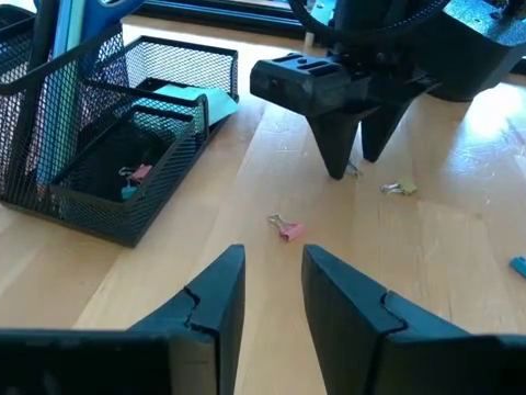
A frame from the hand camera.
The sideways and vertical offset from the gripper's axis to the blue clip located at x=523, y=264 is 0.17 metres right and 0.06 metres down.
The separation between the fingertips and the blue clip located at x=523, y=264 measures 0.21 metres.
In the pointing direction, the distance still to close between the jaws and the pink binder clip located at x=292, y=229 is 0.12 metres.
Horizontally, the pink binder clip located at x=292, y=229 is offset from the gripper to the right.
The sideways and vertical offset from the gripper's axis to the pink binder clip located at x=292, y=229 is 0.02 metres right and 0.05 metres down.
